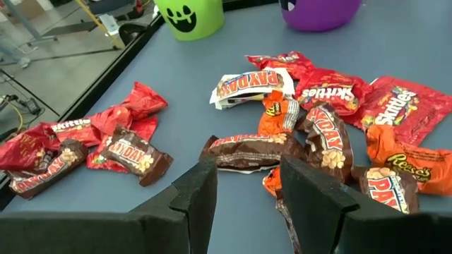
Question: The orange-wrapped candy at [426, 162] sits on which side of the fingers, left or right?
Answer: Pretty sure it's right.

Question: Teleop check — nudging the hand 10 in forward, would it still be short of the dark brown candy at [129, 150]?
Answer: no

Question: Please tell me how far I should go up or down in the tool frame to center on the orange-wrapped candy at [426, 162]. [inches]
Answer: It's 0.9 in down in the gripper's frame.

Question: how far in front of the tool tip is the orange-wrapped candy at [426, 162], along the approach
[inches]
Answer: Estimated 2.0 in.

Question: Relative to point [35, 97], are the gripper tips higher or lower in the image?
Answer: In the image, the gripper tips appear lower than point [35, 97].

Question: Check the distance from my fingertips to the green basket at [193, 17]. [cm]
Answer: Roughly 37.9 cm.

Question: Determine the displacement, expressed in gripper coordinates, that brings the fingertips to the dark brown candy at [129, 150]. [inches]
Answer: Move 4.6 in left, 2.0 in down and 5.1 in forward.

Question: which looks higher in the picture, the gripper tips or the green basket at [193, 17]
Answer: The green basket at [193, 17] is higher in the picture.

